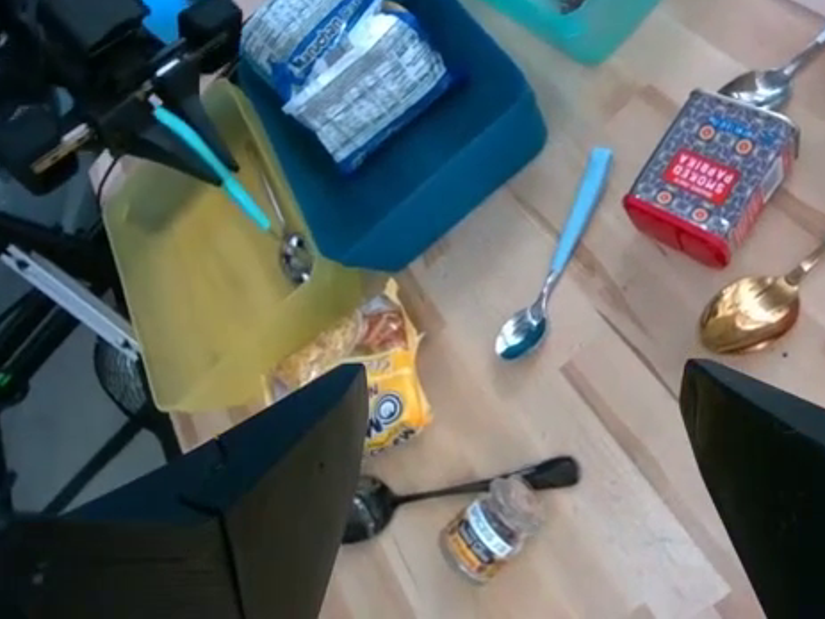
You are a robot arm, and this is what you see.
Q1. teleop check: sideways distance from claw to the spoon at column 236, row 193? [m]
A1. Left: 0.194m.

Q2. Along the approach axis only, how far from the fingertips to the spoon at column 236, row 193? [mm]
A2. Around 331mm.

